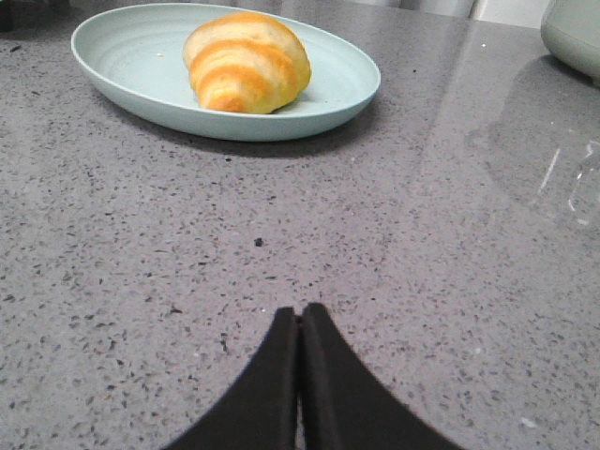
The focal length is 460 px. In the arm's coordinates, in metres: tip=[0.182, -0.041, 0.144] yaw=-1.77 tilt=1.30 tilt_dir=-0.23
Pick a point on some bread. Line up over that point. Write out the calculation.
Bread: pixel (246, 63)
Going straight down, the gripper lands at: (291, 421)
Offset right in the picture ≈ -0.031 m
Offset up in the picture ≈ 0.199 m
Picture right, in the arm's axes = (cos(yaw), sin(yaw)) = (cos(-1.77), sin(-1.77)) = (-0.198, -0.980)
Picture up, in the arm's axes = (-sin(yaw), cos(yaw)) = (0.980, -0.198)
Move = offset right × picture right + offset up × picture up = -0.031 × (-0.198, -0.980) + 0.199 × (0.980, -0.198) = (0.201, -0.009) m
Goal = tip + move = (0.182, -0.041) + (0.201, -0.009) = (0.383, -0.050) m
Distance to move = √(0.201² + (-0.009)²) = 0.201 m
Lined up before moving (within 0.02 m)? 0.201 ≥ 0.02, so no
